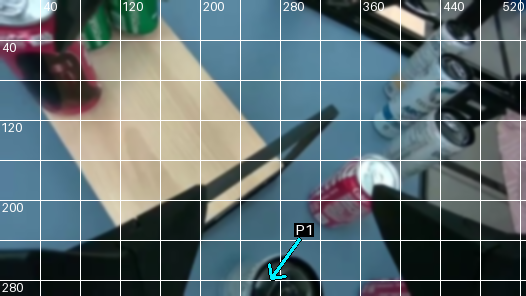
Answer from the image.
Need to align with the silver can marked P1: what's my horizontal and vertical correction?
Left: 0.6 cm, down: 8.9 cm.
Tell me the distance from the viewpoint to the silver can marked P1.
Around 18.2 cm.
